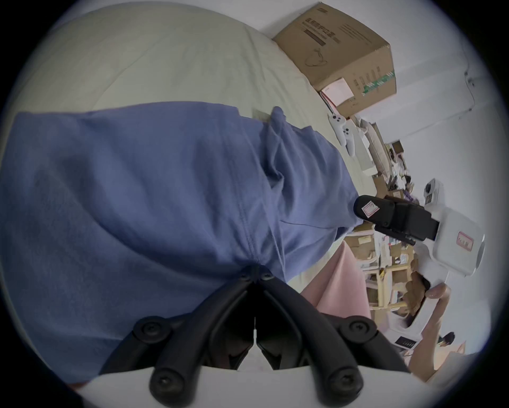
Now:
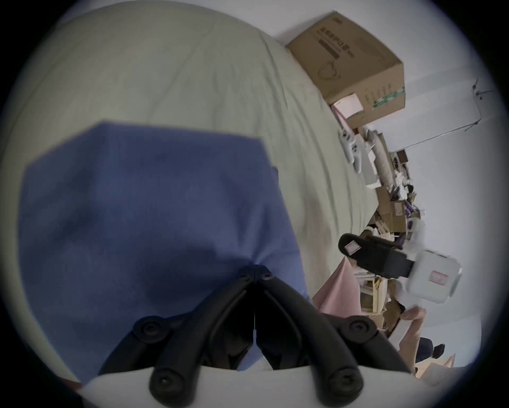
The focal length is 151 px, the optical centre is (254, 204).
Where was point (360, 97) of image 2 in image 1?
[349, 82]
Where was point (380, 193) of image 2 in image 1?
[377, 182]
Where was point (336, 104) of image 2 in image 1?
[324, 91]
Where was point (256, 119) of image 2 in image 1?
[225, 84]
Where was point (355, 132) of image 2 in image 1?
[347, 118]
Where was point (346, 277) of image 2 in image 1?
[347, 265]
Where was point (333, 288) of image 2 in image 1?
[332, 277]
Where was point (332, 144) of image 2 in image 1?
[320, 122]
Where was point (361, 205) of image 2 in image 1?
[358, 188]
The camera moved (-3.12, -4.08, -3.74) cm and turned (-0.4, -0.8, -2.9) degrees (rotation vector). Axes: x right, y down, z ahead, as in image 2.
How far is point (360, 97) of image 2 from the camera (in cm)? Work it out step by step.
Same point in image 1: (349, 82)
Lens distortion: too large to triangulate
Estimated depth ≈ 52.5 cm
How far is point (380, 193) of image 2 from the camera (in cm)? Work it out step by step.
Same point in image 1: (377, 182)
Lens distortion: too large to triangulate
Estimated depth ≈ 111.5 cm
